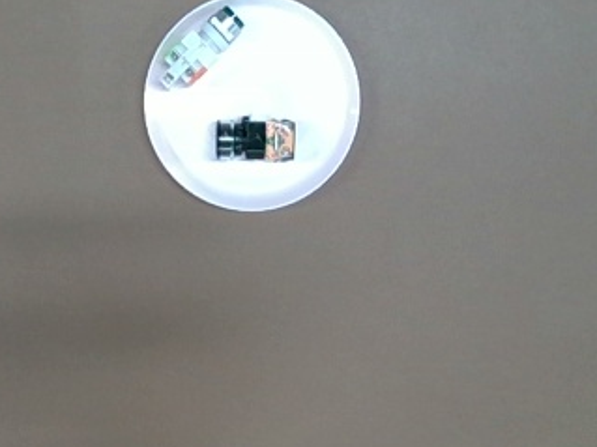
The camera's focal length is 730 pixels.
- In this picture, how far from the camera is pixel (12, 416), in mm?
- 664 mm
- Please report the distance between the lens and pixel (311, 317). I need it in mm.
- 671 mm
- What distance separates pixel (362, 275) from the camera, in mm?
- 669 mm
- How far off is pixel (459, 197) from whoever took this picture, in mm?
- 664 mm
